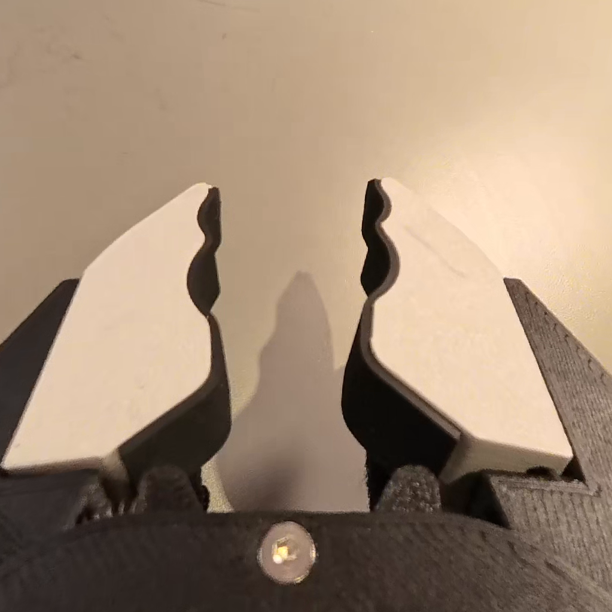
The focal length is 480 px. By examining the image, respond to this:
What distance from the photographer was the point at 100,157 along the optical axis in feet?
0.645

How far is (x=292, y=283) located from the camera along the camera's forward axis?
0.192 metres

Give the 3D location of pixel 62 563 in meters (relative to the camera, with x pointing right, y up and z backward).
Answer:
(-0.025, -0.025, -0.054)

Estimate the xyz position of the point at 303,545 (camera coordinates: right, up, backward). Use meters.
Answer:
(0.000, -0.024, -0.057)

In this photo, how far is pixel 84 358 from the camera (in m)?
0.078

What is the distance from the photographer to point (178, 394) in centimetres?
7.4

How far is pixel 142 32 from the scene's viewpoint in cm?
22.7

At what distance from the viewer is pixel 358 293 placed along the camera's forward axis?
0.196 m

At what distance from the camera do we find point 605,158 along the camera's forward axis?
0.252 meters

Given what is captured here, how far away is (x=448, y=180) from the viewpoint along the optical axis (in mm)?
227

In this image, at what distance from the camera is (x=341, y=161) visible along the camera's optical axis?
0.720 ft

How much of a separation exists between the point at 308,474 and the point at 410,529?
116mm

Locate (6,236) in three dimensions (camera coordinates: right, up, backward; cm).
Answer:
(-11.3, 2.8, -17.7)
